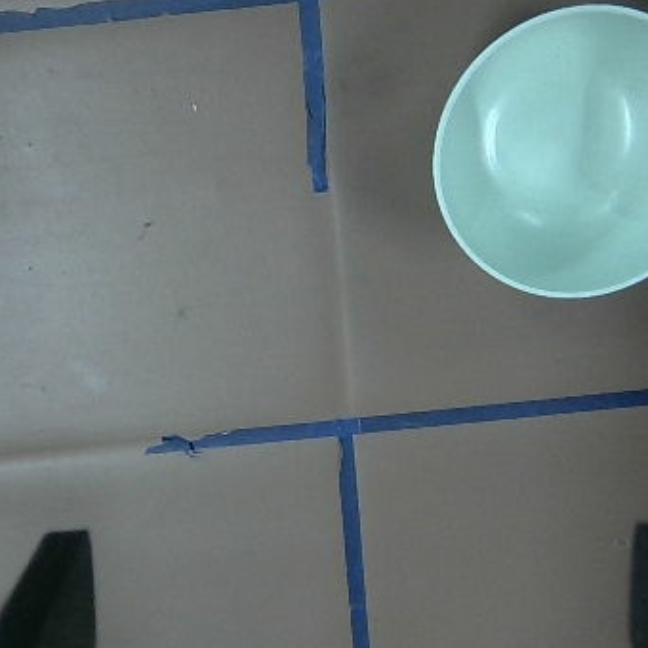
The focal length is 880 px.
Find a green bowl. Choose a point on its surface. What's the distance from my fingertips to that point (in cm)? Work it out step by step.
Where the fingertips would meet: pixel (359, 553), depth ≈ 16.0 cm
Green bowl: pixel (582, 157), depth ≈ 44.8 cm
Forward = object depth − fingertip depth = 44.8 − 16.0 = 28.8 cm
Right of the fingertips ≈ 13.3 cm
Down from the fingertips ≈ -9.3 cm
Distance = √(forward² + right² + down²) = √(28.8² + 13.3² + (-9.3)²) = 33.1 cm
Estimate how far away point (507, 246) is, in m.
0.44
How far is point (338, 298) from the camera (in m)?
0.47
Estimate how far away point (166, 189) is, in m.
0.46
